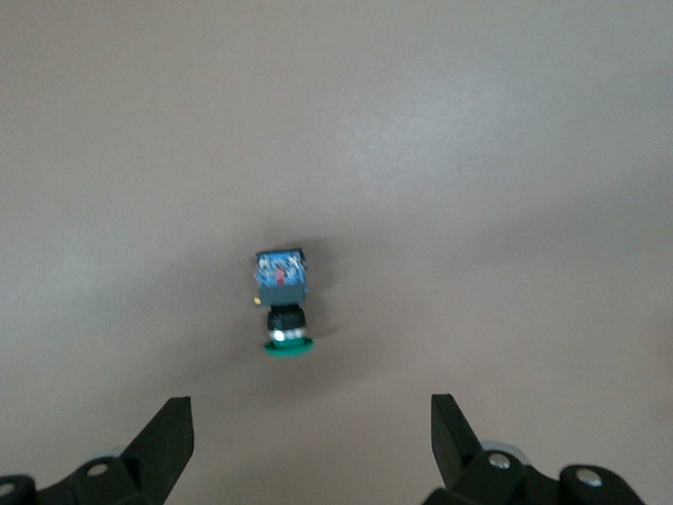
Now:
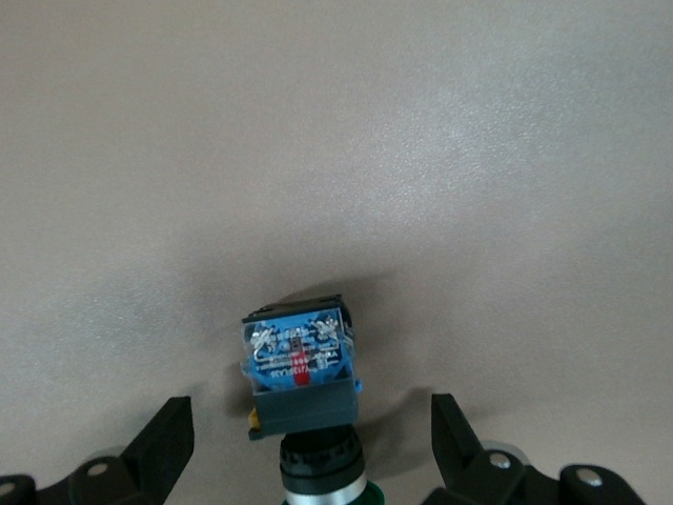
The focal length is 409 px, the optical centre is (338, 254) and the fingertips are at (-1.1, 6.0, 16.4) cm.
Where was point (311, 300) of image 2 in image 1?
[288, 248]
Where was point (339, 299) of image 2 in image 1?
[300, 248]
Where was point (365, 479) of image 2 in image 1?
[305, 331]
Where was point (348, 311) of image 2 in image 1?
[303, 254]
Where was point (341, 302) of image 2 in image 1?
[300, 249]
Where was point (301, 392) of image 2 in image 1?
[279, 287]
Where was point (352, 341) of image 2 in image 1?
[304, 267]
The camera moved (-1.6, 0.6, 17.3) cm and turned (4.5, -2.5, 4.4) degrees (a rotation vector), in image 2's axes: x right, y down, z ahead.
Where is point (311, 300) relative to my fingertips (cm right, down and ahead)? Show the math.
Same point in image 1: (288, 248)
Lens distortion: small
Without the rotation = (288, 248) rotated by (-4.5, 2.5, -4.4) degrees = (307, 283)
Shift in y = 283 - 300 = -17 px
Pixels from centre = 283 - 254 = 29 px
Depth = (focal length * move down - pixels from centre * move ahead) / shift = (409 * 0.6 - 29 * 17.3) / (-17) = (245.4 - 501.7) / (-17) = -256.3 / (-17) = 15.1 cm
Right of the camera = (x - centre x) * depth / focal length = (311 - 338) * 15.1 / 409 = -1.0 cm
Down from the camera = (y - centre y) * depth / focal length = (300 - 254) * 15.1 / 409 = 1.7 cm
From the fingertips = (right, down, depth) - fingertips = (-1.0, 1.7, 15.1) - (-1.1, 6.0, 16.4) = (0.1, -4.3, -1.3) cm
Would closing now pinch that exact spot? no
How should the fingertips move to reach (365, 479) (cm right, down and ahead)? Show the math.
Same point in image 1: (305, 331)
Lens distortion: small
Without the rotation = (305, 331) rotated by (-4.5, 2.5, -4.4) degrees = (330, 366)
Shift in y = 366 - 479 = -113 px
Pixels from centre = 366 - 254 = 112 px
Depth = (focal length * move down - pixels from centre * move ahead) / shift = (409 * 0.6 - 112 * 17.3) / (-113) = (245.4 - 1937.6) / (-113) = -1692.2 / (-113) = 15.0 cm
Right of the camera = (x - centre x) * depth / focal length = (365 - 338) * 15.0 / 409 = 1.0 cm
Down from the camera = (y - centre y) * depth / focal length = (479 - 254) * 15.0 / 409 = 8.3 cm
From the fingertips = (right, down, depth) - fingertips = (1.0, 8.3, 15.0) - (-1.1, 6.0, 16.4) = (2.1, 2.3, -1.4) cm
Would closing now pinch that exact spot? no
